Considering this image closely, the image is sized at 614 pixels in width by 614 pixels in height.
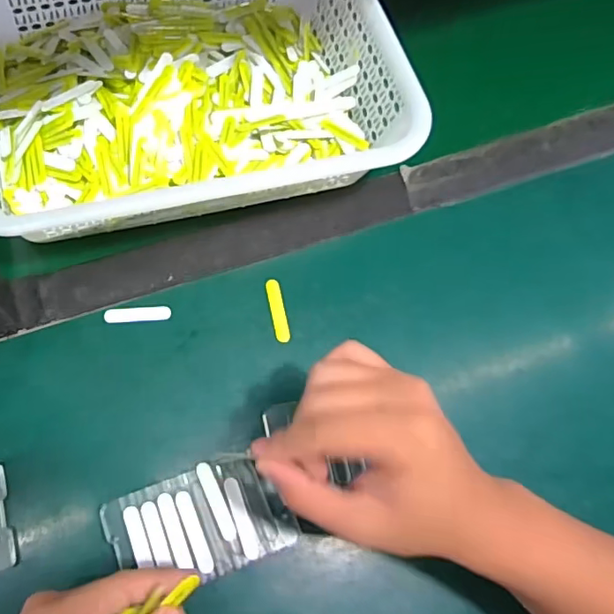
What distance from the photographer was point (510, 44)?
1159 mm

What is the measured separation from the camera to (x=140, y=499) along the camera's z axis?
35.0 centimetres

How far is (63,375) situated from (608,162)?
505 mm

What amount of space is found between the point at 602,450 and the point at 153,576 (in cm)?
34.5

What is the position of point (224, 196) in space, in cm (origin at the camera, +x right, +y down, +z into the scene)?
(-6.9, -8.8, 41.4)

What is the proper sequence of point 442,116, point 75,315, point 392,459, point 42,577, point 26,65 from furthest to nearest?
point 442,116, point 26,65, point 75,315, point 42,577, point 392,459

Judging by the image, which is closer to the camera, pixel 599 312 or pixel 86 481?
pixel 86 481

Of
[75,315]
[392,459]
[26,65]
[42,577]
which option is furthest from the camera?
[26,65]

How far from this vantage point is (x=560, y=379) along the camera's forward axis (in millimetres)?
466

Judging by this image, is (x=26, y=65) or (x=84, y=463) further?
(x=26, y=65)

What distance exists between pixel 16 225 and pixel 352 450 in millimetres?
275

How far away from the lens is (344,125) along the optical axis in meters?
0.481

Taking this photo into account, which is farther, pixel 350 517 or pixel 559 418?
pixel 559 418

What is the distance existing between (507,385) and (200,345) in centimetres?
23.4

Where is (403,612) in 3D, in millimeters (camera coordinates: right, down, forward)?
(54, 197, 381)

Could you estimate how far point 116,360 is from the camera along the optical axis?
15.26 inches

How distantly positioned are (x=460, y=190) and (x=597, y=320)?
147 mm

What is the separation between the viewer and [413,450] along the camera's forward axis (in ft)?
0.909

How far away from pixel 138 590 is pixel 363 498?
129mm

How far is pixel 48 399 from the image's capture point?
1.210ft

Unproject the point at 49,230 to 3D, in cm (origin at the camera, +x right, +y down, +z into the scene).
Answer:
(-19.7, -5.9, 37.1)

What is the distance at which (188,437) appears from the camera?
386 mm

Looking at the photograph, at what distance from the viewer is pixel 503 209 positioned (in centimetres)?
50.2
